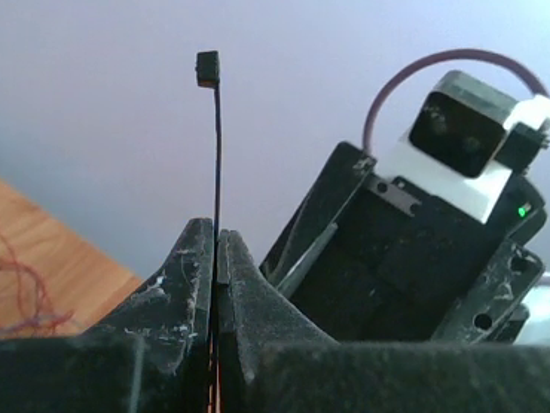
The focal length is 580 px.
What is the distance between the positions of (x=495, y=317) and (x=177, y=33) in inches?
24.19

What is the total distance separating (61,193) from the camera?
0.843m

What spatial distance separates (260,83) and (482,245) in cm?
52.9

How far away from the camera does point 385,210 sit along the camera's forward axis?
300 mm

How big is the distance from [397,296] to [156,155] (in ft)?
1.893

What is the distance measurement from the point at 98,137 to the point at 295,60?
300 millimetres

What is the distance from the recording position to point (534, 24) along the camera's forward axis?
28.35 inches

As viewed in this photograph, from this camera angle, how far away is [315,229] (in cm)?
28.3

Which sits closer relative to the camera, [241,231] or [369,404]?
[369,404]

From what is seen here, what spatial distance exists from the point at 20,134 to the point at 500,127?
0.732 metres

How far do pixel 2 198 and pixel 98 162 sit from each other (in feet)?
0.481

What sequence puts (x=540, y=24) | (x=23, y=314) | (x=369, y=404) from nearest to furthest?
(x=369, y=404), (x=23, y=314), (x=540, y=24)

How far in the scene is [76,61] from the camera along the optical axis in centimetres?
78.8

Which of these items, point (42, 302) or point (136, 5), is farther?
point (136, 5)

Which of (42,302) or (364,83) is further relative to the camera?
(364,83)

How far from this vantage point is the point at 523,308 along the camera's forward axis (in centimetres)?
43.8

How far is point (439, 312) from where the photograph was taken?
29.1 centimetres

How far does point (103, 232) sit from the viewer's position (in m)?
0.852

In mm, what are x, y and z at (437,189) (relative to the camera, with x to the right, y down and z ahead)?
(81, -9, 301)

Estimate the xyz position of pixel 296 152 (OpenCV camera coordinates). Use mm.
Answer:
(28, -75, 795)

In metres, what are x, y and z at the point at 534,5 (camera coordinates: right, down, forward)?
(0.311, -0.244, 0.714)

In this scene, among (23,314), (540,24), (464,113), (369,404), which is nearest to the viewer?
(369,404)

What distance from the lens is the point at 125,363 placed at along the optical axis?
37 mm
